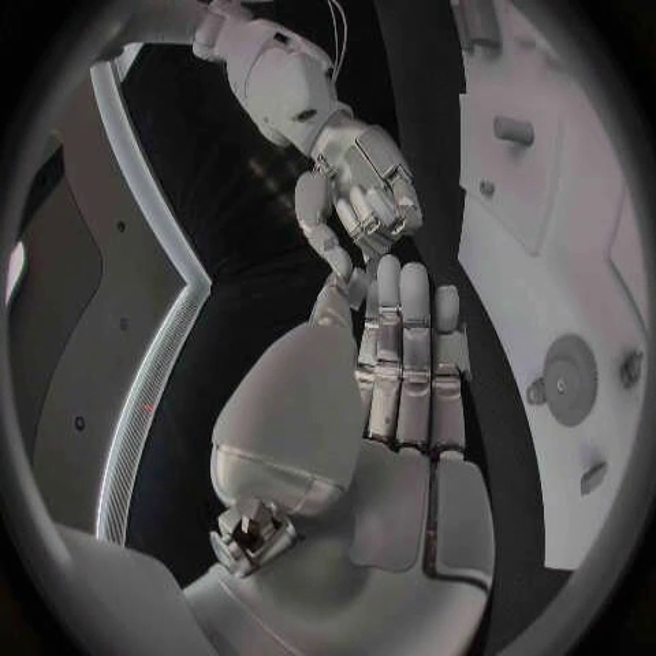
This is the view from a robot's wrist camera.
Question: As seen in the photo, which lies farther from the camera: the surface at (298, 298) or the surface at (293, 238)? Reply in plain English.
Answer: The surface at (293, 238) is further away.

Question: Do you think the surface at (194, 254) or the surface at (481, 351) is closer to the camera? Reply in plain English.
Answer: The surface at (481, 351).

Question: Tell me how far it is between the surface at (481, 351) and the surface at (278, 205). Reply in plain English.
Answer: ~50.7 in

